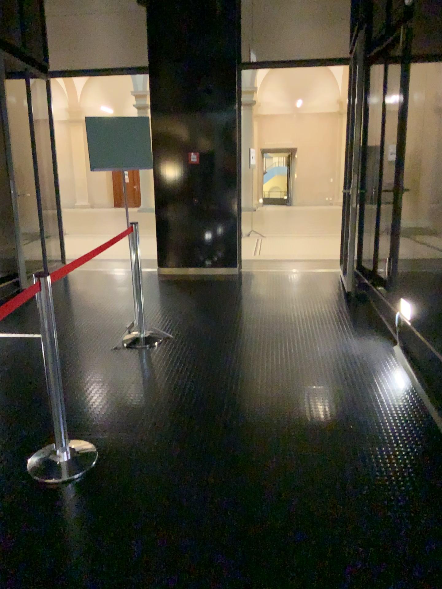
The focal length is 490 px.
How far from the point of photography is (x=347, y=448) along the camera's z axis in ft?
8.48

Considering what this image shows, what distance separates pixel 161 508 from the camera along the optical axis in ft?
7.18

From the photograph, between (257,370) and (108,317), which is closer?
(257,370)

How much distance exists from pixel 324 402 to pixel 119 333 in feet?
6.10

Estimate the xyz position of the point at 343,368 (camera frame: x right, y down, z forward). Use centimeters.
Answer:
(89, 58, 354)

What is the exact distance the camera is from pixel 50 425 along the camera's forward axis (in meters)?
2.63

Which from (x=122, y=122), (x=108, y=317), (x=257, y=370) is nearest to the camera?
(x=257, y=370)

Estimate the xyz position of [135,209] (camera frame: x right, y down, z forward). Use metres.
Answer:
(-0.69, -0.64, 3.99)

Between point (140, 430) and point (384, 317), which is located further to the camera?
point (384, 317)

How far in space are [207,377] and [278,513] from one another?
134 centimetres

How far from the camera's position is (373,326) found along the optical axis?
4.14m

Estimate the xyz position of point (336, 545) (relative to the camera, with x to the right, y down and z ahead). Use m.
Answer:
(0.46, 1.03, 1.96)

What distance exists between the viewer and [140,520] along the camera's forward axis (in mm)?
2109

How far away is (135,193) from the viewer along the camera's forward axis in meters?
3.95

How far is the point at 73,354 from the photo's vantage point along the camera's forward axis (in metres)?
3.73

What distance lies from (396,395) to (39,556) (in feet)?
7.29

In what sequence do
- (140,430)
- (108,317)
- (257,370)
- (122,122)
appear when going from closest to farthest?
(140,430) → (257,370) → (122,122) → (108,317)

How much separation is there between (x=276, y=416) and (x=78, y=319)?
200 cm

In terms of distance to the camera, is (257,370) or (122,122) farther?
(122,122)

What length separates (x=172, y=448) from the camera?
2641 mm

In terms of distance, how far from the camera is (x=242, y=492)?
228 cm

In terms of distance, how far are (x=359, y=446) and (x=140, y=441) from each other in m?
1.18

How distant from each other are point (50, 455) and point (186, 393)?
0.96 metres
